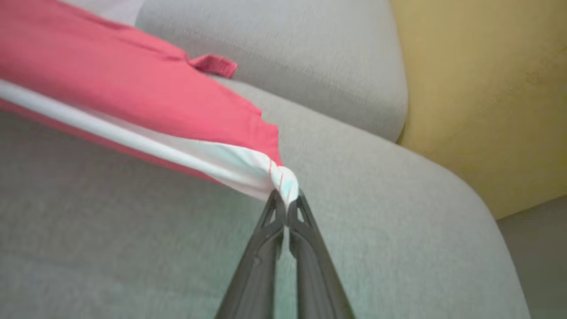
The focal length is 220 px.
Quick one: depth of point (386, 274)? About 0.175m
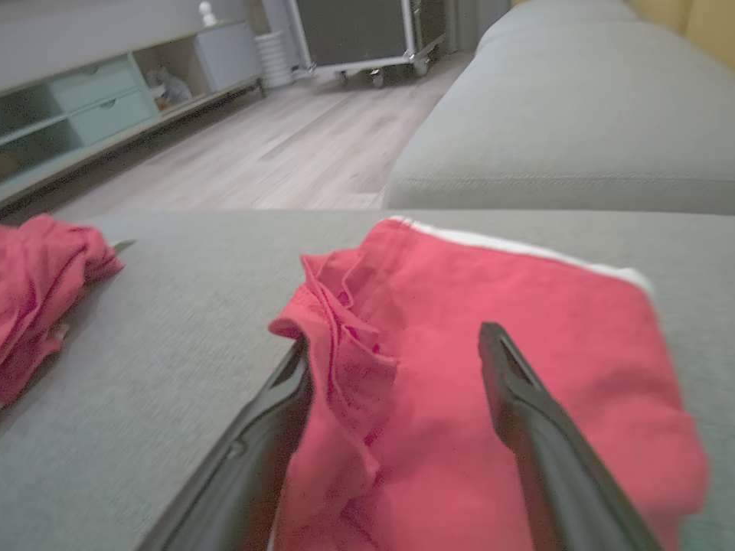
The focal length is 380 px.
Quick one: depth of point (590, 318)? About 0.154m
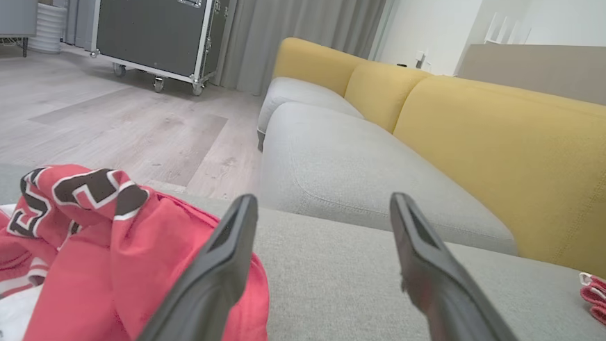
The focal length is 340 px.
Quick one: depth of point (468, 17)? About 1.844m
